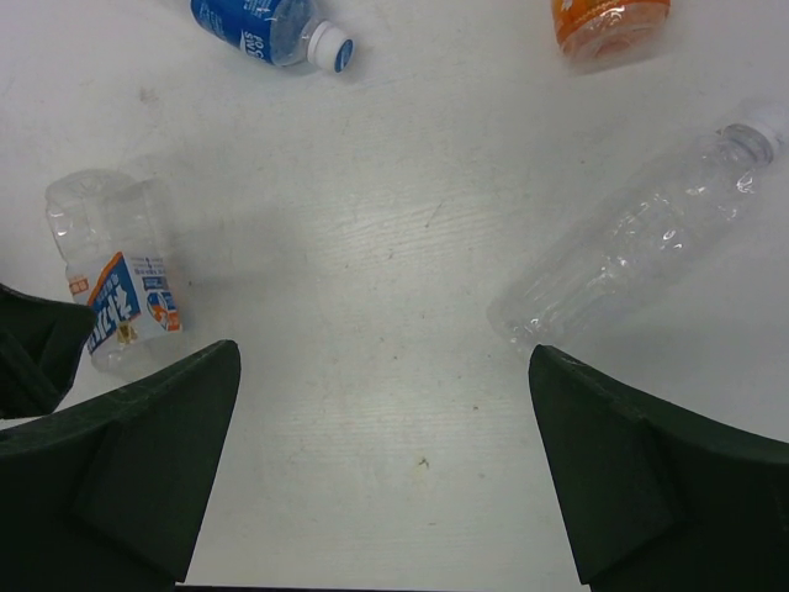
1. A crop window is centered on the blue-labelled bottle at pixel (265, 26). To re-center it on the labelled bottle at pixel (116, 290), which way should it slide, left or right? Answer in JSON.
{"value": "left"}
2. To give the blue-labelled bottle at pixel (265, 26) more sideways clearance from the labelled bottle at pixel (116, 290), which way should the blue-labelled bottle at pixel (265, 26) be slid in the image, right or left? Answer in JSON.
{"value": "right"}
3. Bucketing x into two bins where bin 0 is the right half, which does the orange-filled bottle at pixel (612, 25) fall in, column 0 or column 1? Answer in JSON.
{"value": "column 0"}
